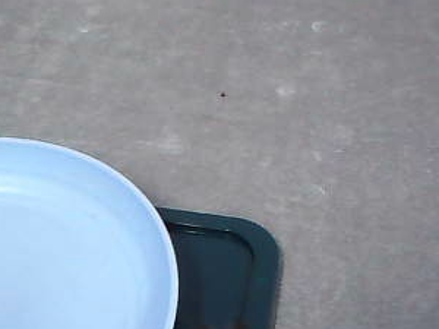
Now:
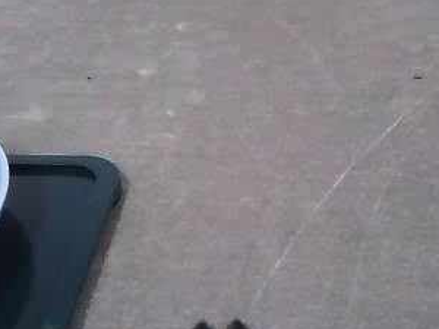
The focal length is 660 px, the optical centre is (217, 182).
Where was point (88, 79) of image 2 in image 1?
[223, 97]
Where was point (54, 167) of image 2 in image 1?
[206, 229]
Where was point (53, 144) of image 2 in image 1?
[196, 188]
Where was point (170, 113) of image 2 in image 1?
[318, 156]
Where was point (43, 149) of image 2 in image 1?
[186, 196]
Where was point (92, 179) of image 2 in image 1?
[250, 253]
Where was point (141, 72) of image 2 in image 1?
[279, 92]
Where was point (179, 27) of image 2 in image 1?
[314, 27]
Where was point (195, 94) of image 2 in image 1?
[343, 131]
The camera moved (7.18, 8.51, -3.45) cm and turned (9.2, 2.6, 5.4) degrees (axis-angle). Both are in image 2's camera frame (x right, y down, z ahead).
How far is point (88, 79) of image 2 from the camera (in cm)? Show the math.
Same point in image 1: (223, 97)
Lens distortion: small
With the camera's turn undone = (223, 97) rotated by (-9.2, -2.6, -5.4) degrees = (190, 205)
Disparity in y = 205 - 79 = 126 px
Pixels from centre = 205 - 182 = 23 px
Depth = (focal length * move down - pixels from centre * move ahead) / disparity = (660 * 8.51 - 23 * (-3.45)) / 126 = (5616.6 - (-79.35)) / 126 = 5695.95 / 126 = 45.2 cm
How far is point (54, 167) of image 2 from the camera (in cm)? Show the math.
Same point in image 1: (206, 229)
Lens distortion: small
With the camera's turn undone = (206, 229) rotated by (-9.2, -2.6, -5.4) degrees = (185, 340)
Disparity in y = 340 - 167 = 173 px
Pixels from centre = 340 - 182 = 158 px
Depth = (focal length * move down - pixels from centre * move ahead) / disparity = (660 * 8.51 - 158 * (-3.45)) / 173 = (5616.6 - (-545.1)) / 173 = 6161.7 / 173 = 35.6 cm
